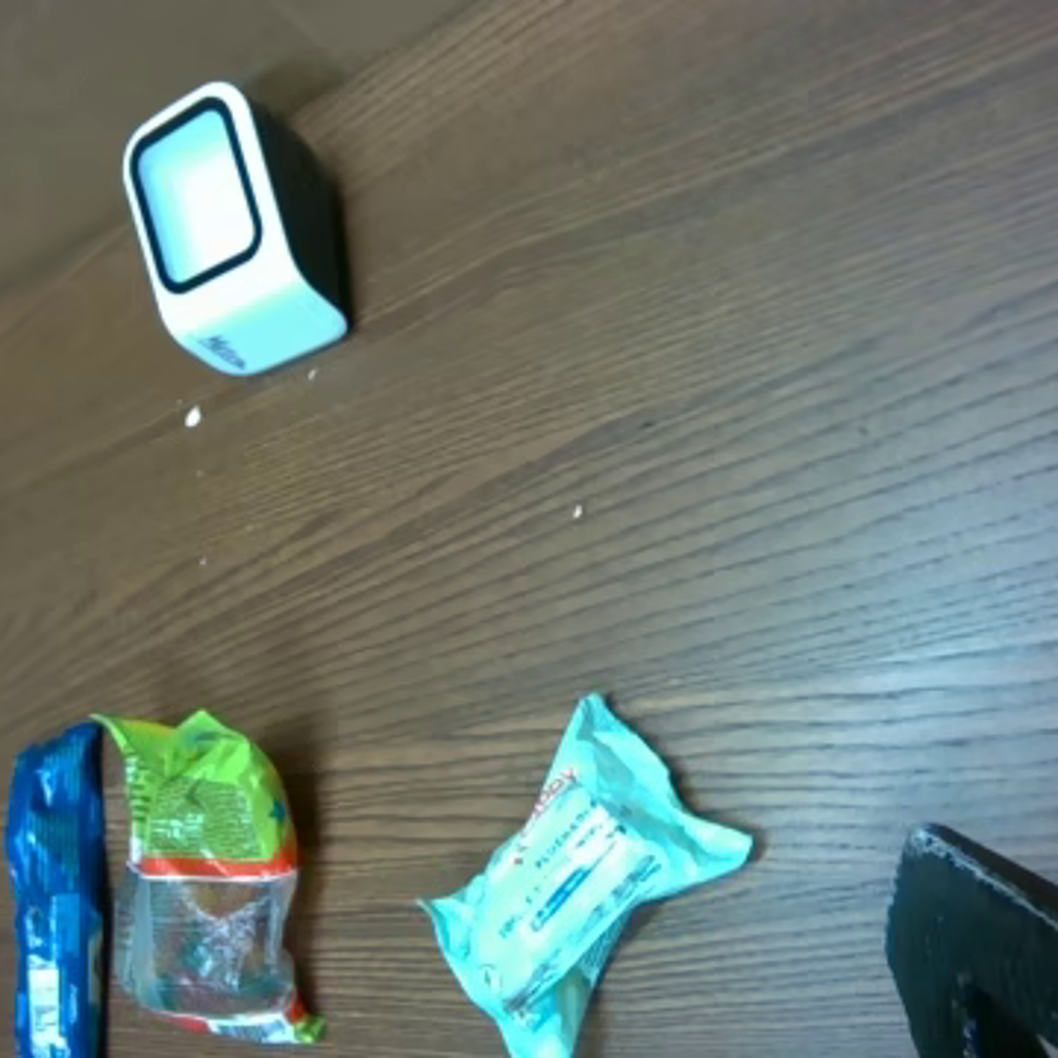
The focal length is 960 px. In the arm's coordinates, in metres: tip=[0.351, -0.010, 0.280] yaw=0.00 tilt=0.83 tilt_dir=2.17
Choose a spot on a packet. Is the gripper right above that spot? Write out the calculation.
Packet: at (612, 847)
Where the gripper would land: (858, 783)
Error right in the picture ≈ -0.078 m
Error up in the picture ≈ -0.023 m
Picture right, in the arm's axes = (cos(yaw), sin(yaw)) = (cos(0.00), sin(0.00)) = (1.000, 0.000)
Picture up, in the arm's axes = (-sin(yaw), cos(yaw)) = (0.000, 1.000)
Move = error right · picture right + error up · picture up = -0.078 · (1.000, 0.000) + (-0.023) · (0.000, 1.000) = (-0.078, -0.023) m
Goal = tip + move = (0.351, -0.010) + (-0.078, -0.023) = (0.273, -0.033) m
Distance to move = √((-0.078)² + (-0.023)²) = 0.081 m
Lined up (within 0.02 m)? 0.081 ≥ 0.02, so no
